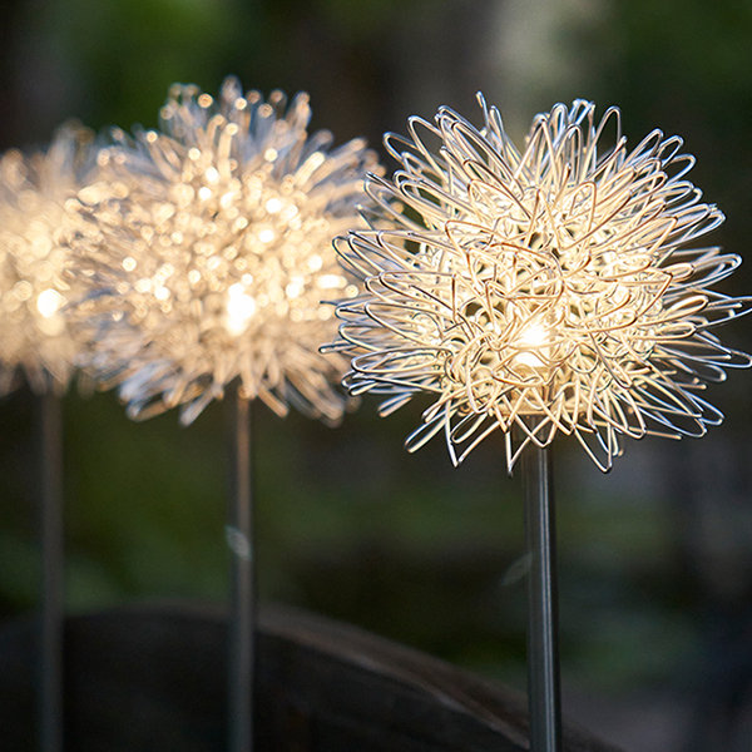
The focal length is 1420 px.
Seen from the camera, the metal stake at (542, 603) lies at a depth of 460 mm.
The span of the glowing wire orb at (221, 256) from edge to edge is 131 mm.
